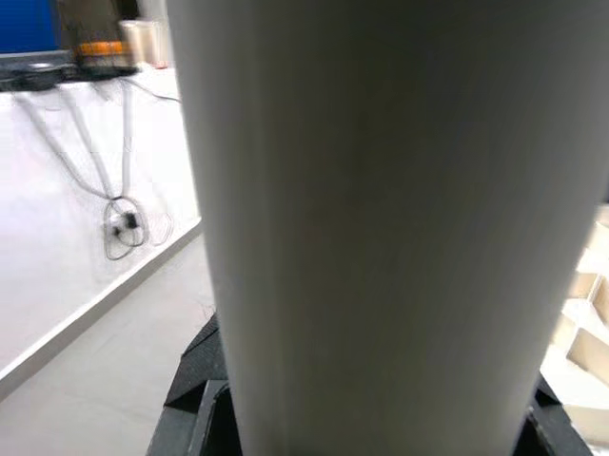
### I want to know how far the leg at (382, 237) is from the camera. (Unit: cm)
approximately 7.1 cm

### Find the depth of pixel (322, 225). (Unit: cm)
approximately 7.2 cm

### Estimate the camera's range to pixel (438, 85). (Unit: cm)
approximately 6.3 cm

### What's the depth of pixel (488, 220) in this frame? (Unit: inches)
approximately 2.7 in

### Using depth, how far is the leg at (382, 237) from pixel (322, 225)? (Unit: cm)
approximately 1.1 cm

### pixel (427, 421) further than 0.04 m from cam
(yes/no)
yes

